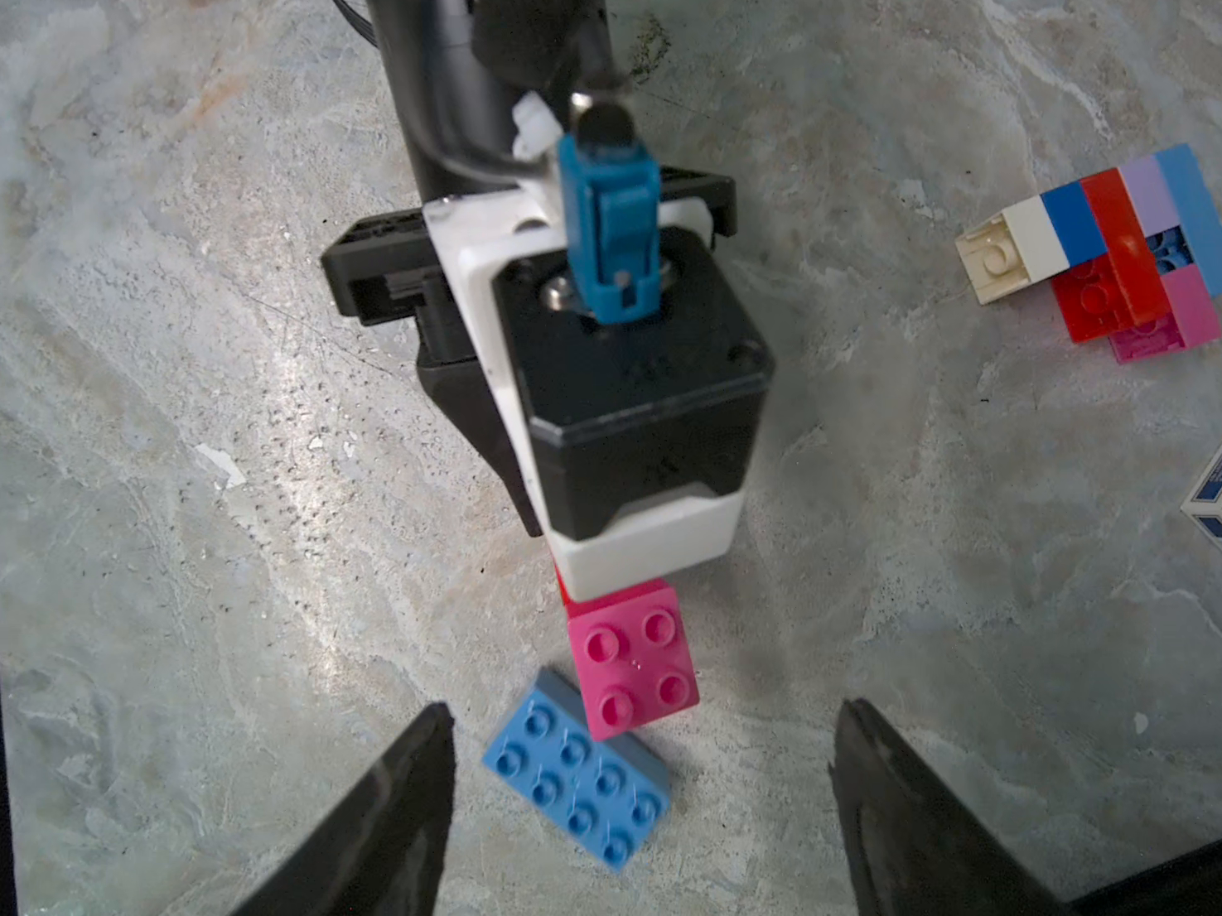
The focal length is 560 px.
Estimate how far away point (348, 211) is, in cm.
23.1
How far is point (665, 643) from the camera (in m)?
0.152
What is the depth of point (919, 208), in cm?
25.9
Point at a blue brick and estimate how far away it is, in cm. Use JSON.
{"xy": [600, 786], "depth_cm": 21.1}
